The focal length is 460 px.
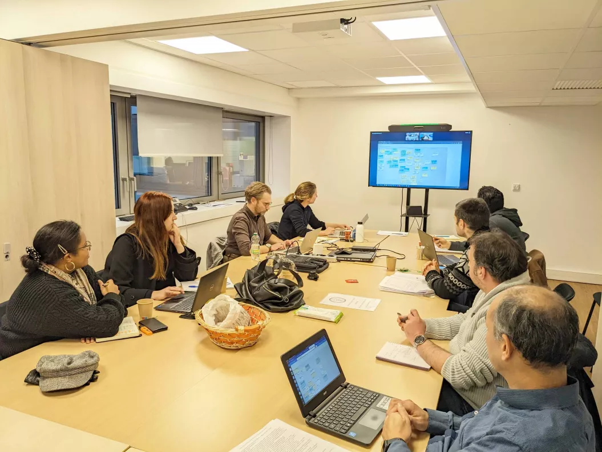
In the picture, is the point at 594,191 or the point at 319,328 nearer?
the point at 319,328

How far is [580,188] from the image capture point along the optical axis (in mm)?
6230

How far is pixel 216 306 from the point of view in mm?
2111

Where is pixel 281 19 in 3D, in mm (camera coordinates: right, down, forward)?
(-103, -1064, 2379)

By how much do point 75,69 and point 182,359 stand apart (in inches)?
93.7

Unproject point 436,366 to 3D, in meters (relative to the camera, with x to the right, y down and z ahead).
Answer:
(0.56, 0.58, 1.90)

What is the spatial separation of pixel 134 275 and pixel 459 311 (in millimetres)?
2164

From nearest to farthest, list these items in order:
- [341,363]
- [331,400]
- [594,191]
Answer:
[331,400] → [341,363] → [594,191]

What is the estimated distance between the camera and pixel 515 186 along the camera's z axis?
644cm

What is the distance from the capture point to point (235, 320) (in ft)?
6.70

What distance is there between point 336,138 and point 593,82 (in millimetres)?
3579

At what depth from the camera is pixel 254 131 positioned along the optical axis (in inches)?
289

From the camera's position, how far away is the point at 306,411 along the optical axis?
150cm

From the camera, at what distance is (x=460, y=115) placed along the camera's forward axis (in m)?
6.52

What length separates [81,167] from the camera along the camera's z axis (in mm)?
3328

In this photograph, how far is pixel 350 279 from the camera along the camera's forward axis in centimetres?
323

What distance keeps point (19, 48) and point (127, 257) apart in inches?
58.7

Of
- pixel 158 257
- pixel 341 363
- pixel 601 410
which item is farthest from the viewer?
pixel 158 257

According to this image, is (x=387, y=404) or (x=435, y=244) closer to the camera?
(x=387, y=404)

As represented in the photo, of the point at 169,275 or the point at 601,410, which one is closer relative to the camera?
the point at 601,410

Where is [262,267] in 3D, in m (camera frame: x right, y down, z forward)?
(-0.22, 0.24, 2.70)

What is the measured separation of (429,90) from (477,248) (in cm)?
478

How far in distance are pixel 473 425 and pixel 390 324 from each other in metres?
1.08
